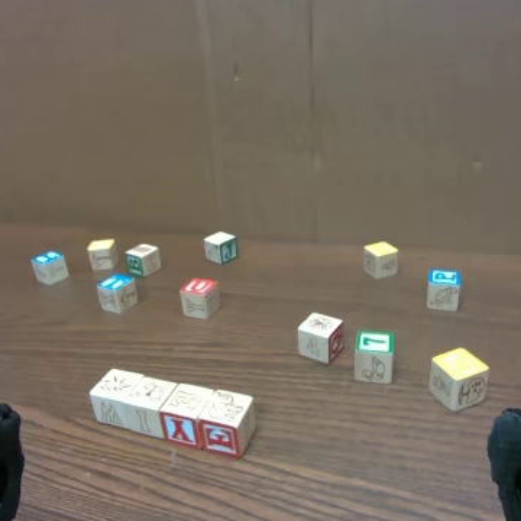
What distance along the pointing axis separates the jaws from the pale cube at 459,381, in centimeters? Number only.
20
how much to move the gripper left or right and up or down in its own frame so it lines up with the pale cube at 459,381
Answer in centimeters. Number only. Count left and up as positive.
(-14, -15)
